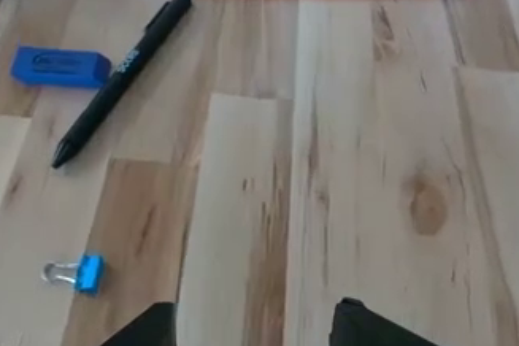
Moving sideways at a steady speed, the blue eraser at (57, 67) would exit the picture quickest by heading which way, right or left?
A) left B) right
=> A
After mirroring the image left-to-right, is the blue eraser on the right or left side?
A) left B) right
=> B
